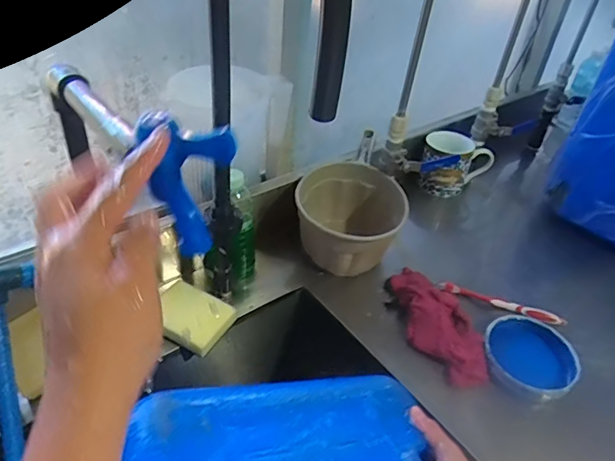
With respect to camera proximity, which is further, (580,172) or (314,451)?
(580,172)

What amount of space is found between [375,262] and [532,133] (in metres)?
0.596

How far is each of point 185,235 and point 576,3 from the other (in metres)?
1.139

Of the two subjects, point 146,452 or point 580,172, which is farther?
point 580,172

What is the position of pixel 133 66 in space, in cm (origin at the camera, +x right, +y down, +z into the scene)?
(-23.3, -21.9, 66.4)

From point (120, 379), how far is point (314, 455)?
0.941 ft

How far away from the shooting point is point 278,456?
1.478ft

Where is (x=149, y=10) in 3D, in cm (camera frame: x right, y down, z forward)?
(-21.8, -30.4, 68.6)

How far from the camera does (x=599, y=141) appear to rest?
806mm

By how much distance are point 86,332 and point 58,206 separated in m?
0.085

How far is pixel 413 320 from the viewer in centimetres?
68.4

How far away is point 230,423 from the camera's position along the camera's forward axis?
0.459 m

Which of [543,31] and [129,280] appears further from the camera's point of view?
[543,31]

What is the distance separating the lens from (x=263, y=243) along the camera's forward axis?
0.874 metres

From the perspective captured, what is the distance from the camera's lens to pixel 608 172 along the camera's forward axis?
81.6cm

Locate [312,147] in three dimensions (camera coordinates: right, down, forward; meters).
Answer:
(0.009, -0.156, 0.930)

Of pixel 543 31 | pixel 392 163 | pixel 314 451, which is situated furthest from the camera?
pixel 543 31

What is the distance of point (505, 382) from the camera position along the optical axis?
63.7 centimetres

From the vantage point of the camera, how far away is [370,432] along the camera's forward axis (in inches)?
19.91

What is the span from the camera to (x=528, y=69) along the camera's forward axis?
1201 mm

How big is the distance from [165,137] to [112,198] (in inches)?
1.87

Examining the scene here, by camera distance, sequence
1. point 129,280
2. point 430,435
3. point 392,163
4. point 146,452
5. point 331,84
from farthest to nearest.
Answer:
point 392,163 > point 430,435 > point 146,452 > point 331,84 > point 129,280

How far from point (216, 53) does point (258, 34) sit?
0.996 feet
